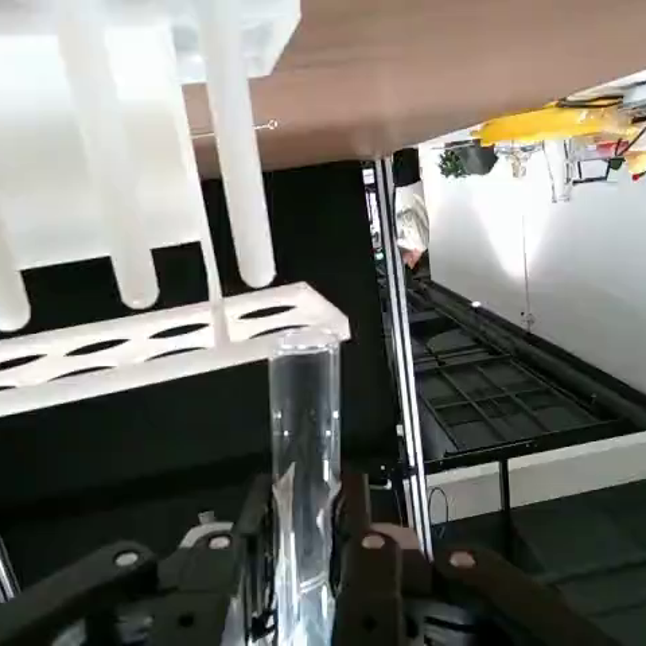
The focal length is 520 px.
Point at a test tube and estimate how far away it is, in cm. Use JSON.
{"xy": [306, 357], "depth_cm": 13.3}
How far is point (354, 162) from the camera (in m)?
1.280
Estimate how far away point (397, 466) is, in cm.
144.6
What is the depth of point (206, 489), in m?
1.430
